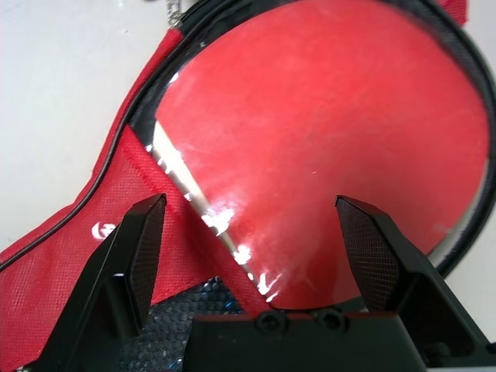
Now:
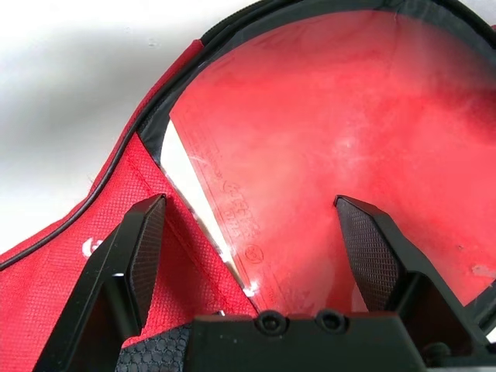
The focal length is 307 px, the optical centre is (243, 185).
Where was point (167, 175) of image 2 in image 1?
[160, 162]
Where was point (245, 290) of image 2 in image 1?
[237, 258]
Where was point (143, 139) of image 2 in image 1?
[135, 131]
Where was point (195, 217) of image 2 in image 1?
[188, 198]
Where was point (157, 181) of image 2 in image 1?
[152, 169]
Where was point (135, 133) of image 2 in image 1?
[126, 125]
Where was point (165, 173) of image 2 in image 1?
[158, 161]
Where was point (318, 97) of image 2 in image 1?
[291, 82]
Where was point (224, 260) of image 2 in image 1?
[217, 234]
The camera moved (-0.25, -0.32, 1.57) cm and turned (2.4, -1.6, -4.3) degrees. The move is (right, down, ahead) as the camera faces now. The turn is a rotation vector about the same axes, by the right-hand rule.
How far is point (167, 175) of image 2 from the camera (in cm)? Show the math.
In image 1: (160, 162)
Lens distortion: small
Corrected for the turn = (160, 162) rotated by (-2.4, 1.6, 4.3) degrees = (171, 169)
Shift in y = 169 - 175 = -6 px, too small to triangulate
Depth ≈ 13.2 cm
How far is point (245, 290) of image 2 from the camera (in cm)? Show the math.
In image 1: (237, 258)
Lens distortion: small
Corrected for the turn = (237, 258) rotated by (-2.4, 1.6, 4.3) degrees = (240, 271)
Shift in y = 271 - 290 = -19 px
Pixels from centre = 271 - 185 = 86 px
Depth = (focal length * move down - pixels from centre * move ahead) / shift = (307 * (-0.32) - 86 * 1.57) / (-19) = (-98.24 - 135.02) / (-19) = -233.26 / (-19) = 12.3 cm
